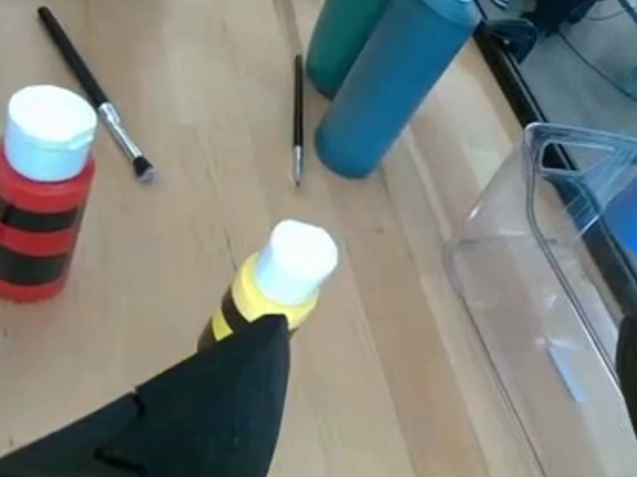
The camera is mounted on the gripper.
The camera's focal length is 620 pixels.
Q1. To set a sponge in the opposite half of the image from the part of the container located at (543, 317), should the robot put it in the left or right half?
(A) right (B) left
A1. (B)

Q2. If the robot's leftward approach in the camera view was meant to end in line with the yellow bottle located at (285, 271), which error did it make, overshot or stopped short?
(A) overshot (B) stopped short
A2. (B)

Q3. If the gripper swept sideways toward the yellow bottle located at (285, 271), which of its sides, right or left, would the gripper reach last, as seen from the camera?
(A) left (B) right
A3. (A)

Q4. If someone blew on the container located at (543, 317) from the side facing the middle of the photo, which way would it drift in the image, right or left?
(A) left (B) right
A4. (B)

